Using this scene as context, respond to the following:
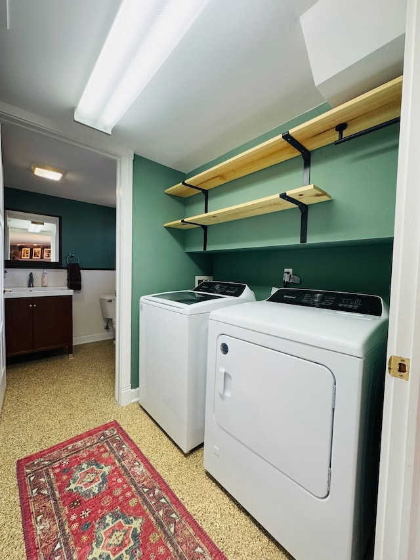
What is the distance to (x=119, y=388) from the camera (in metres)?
2.03

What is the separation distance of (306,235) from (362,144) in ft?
1.79

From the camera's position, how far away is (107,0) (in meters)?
0.90

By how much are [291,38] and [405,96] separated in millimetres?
726

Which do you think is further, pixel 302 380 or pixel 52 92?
pixel 52 92

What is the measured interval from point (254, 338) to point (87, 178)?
110 inches

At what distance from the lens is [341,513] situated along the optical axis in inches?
31.1

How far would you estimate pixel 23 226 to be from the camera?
313cm

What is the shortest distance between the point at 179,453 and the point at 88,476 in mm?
538

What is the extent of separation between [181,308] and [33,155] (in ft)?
7.19

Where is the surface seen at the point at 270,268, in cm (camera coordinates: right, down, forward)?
(52, -10, 197)

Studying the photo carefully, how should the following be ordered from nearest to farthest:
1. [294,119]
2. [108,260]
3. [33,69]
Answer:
1. [33,69]
2. [294,119]
3. [108,260]

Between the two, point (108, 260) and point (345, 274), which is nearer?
point (345, 274)

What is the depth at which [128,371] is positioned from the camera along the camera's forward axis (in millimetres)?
2078

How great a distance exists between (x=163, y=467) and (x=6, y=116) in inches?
97.4

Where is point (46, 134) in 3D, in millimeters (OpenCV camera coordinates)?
(-1212, -1078, 1697)

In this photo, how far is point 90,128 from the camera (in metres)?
1.69

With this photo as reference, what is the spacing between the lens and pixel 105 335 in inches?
150

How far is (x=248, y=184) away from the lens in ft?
6.01

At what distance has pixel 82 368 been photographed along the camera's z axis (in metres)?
2.72

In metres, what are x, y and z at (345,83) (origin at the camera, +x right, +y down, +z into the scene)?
(0.62, -0.90, 1.04)

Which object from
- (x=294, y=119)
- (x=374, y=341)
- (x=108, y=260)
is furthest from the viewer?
(x=108, y=260)

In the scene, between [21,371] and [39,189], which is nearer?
[21,371]
